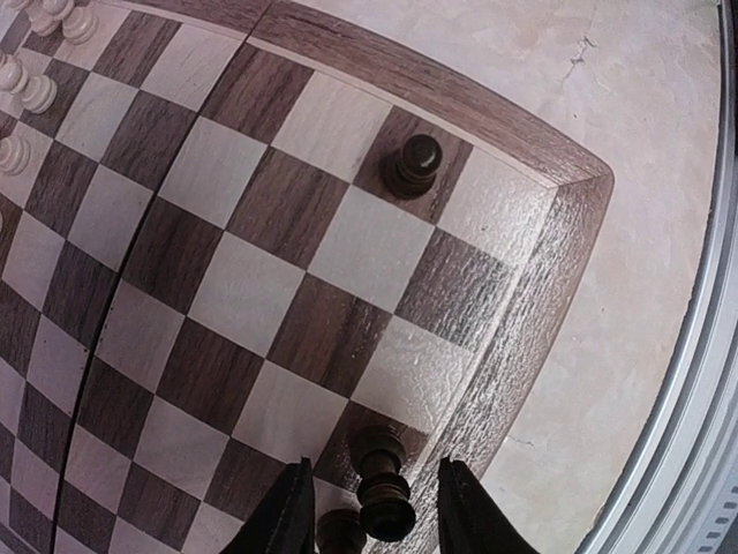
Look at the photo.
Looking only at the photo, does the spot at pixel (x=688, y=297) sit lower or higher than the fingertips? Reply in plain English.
In the photo, the spot at pixel (x=688, y=297) appears higher than the fingertips.

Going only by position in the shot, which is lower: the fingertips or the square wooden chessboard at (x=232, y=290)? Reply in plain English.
In the shot, the fingertips appear lower than the square wooden chessboard at (x=232, y=290).

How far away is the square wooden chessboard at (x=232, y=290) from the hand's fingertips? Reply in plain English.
The gap from the gripper tips to the square wooden chessboard at (x=232, y=290) is around 7.1 cm.

